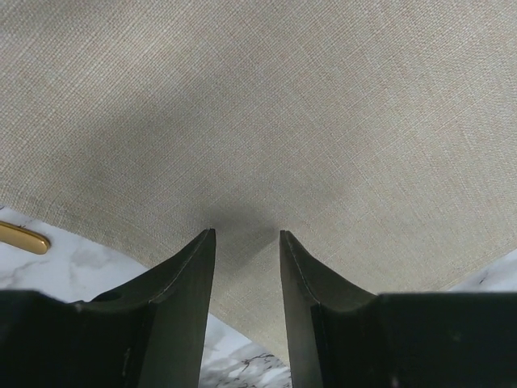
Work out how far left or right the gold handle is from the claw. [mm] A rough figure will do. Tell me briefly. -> Close to 110 mm left.
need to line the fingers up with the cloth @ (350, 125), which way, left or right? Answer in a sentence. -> For the cloth, it's right.
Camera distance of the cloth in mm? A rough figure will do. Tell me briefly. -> Roughly 137 mm from the viewpoint.
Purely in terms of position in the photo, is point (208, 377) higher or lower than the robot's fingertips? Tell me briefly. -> In the photo, point (208, 377) appears lower than the robot's fingertips.
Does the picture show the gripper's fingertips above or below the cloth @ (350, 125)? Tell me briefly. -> The gripper's fingertips appear below the cloth @ (350, 125) in the picture.
